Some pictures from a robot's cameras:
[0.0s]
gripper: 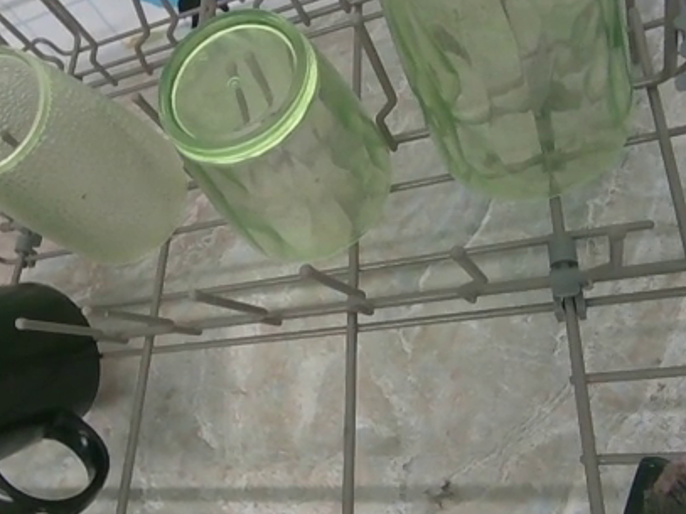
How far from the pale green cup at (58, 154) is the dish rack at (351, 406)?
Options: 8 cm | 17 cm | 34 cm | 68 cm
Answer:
17 cm
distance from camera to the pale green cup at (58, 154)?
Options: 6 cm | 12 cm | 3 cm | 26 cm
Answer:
26 cm
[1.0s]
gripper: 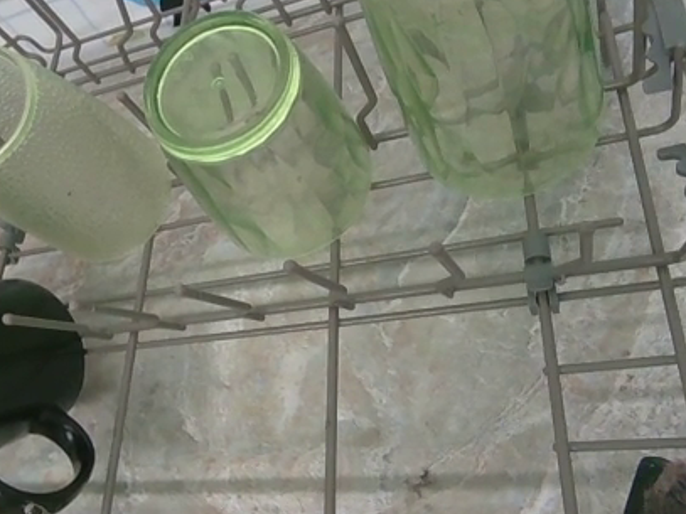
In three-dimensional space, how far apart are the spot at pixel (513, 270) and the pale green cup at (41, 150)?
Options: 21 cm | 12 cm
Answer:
21 cm
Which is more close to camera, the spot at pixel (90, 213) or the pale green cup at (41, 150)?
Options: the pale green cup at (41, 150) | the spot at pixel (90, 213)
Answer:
the pale green cup at (41, 150)
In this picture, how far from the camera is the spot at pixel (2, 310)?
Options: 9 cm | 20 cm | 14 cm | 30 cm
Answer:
30 cm
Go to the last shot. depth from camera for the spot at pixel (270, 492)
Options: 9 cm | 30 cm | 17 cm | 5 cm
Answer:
30 cm
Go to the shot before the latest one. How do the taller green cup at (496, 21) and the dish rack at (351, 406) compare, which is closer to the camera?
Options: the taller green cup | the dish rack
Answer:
the taller green cup
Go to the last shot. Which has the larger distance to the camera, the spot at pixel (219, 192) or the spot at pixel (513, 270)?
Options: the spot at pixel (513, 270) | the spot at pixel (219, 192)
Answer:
the spot at pixel (513, 270)
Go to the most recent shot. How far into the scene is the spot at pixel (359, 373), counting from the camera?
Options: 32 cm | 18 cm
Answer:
32 cm
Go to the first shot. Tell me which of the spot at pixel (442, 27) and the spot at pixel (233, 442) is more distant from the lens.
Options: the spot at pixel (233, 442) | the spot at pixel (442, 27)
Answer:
the spot at pixel (233, 442)
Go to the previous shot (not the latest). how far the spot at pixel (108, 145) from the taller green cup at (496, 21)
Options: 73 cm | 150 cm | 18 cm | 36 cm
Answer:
18 cm
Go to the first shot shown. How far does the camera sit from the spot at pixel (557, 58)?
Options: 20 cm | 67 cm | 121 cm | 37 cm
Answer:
20 cm
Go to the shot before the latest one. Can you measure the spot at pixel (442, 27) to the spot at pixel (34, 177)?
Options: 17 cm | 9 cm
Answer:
17 cm
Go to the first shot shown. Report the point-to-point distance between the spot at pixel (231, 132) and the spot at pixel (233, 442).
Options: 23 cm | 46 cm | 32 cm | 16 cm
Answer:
16 cm
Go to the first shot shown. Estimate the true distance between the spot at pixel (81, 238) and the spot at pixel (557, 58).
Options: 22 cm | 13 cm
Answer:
22 cm
